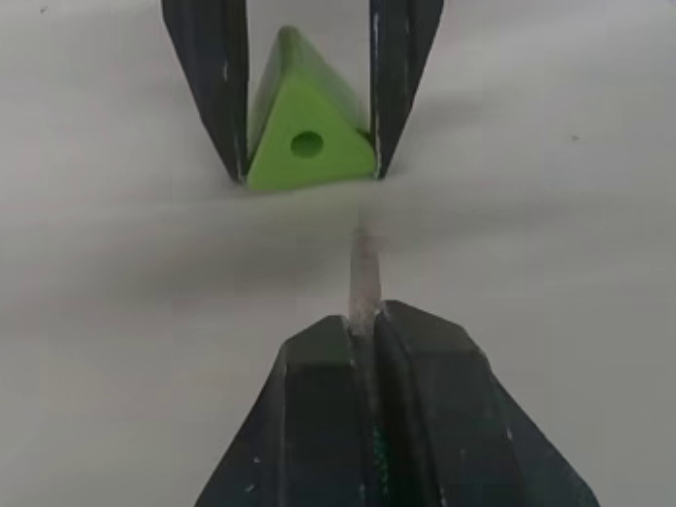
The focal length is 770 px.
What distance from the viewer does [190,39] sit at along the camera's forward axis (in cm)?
17.1

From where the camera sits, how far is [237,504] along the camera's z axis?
66 mm

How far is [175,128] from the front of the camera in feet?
0.697

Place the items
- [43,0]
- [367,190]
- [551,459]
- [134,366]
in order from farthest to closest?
[43,0]
[367,190]
[134,366]
[551,459]

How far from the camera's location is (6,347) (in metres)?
0.159

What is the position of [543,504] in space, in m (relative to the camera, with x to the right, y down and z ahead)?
(0.017, 0.021, 0.064)

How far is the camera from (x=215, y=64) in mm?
173

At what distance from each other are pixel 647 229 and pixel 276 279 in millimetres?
79

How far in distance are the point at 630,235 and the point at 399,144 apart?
61 mm

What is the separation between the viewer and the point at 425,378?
0.075 m

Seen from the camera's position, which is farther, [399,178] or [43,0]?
[43,0]

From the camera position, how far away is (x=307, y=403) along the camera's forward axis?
74 millimetres

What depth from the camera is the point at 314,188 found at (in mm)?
186

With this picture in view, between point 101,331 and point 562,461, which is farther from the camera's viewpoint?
point 101,331

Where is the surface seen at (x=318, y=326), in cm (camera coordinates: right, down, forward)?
(-0.2, 0.9, 9.1)

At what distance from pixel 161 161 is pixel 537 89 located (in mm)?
101

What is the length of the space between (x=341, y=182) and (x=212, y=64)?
0.041 meters

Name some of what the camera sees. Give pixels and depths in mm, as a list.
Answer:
- light green wedge (308, 136): 185 mm
